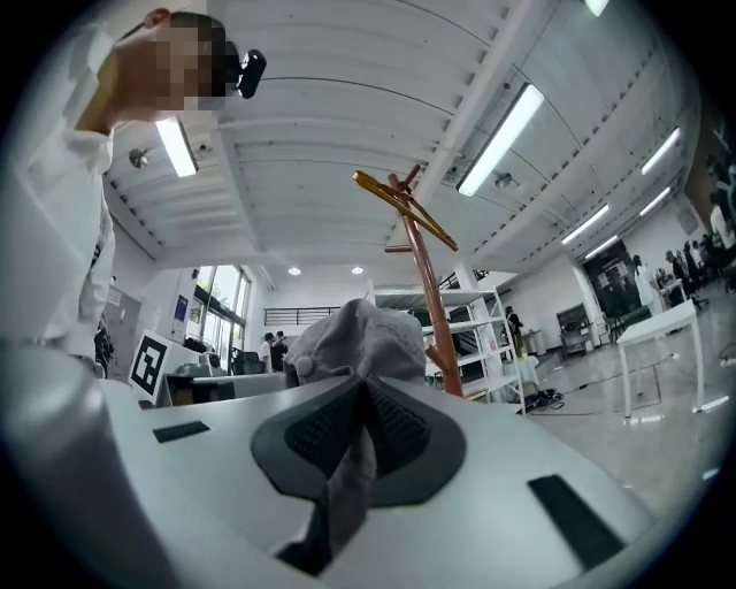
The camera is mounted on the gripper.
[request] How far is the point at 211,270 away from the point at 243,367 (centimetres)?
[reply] approximately 328.3cm
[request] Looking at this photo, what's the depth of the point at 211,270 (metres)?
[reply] approximately 3.671m
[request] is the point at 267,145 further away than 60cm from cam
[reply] yes
